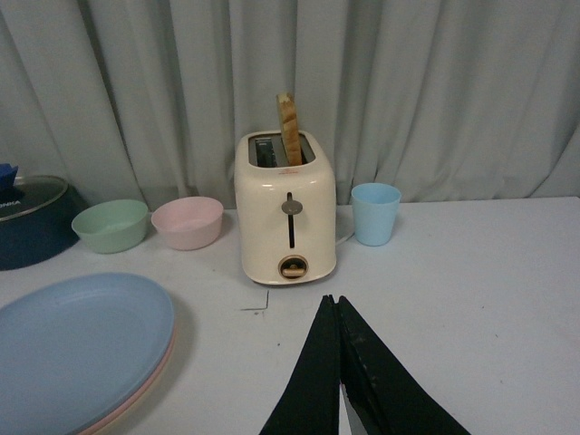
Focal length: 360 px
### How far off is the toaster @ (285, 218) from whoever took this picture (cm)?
43.5cm

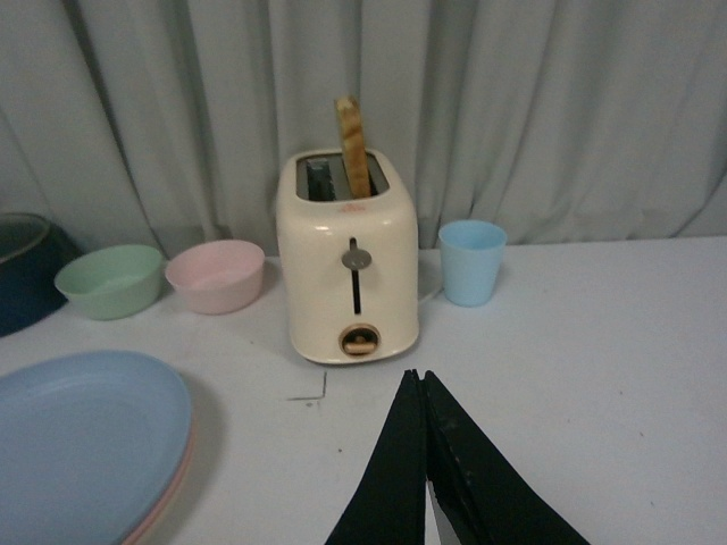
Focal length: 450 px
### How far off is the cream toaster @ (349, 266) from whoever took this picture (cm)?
35.9cm

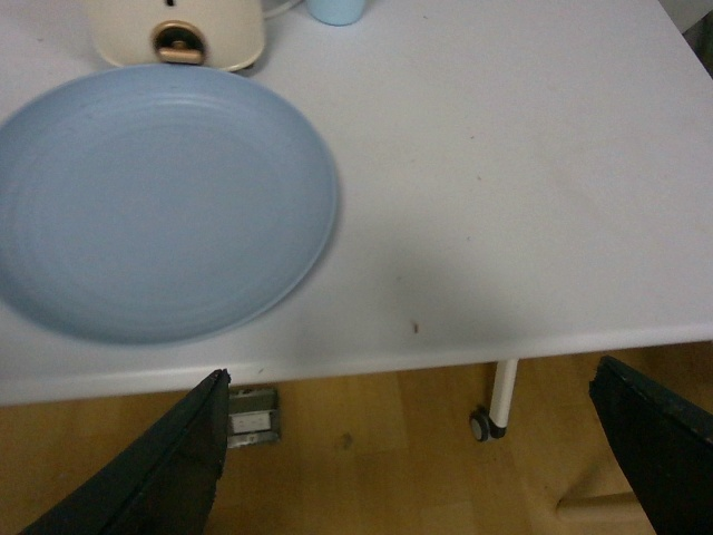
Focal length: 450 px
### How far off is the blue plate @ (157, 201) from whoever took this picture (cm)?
30.3cm

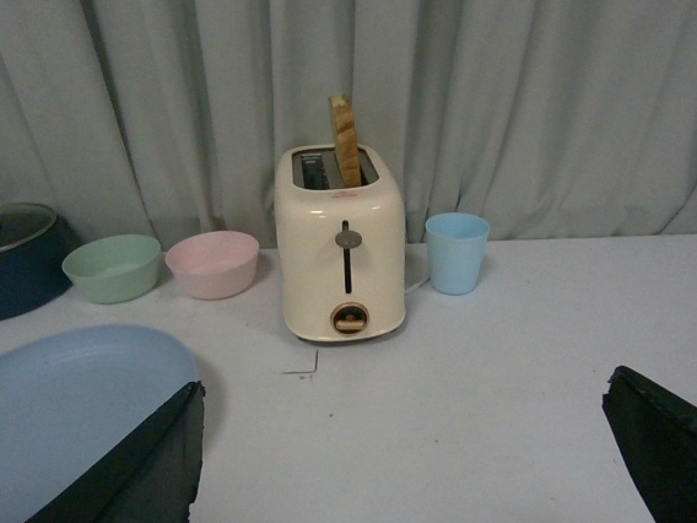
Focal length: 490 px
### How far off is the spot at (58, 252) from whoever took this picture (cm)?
62.2cm

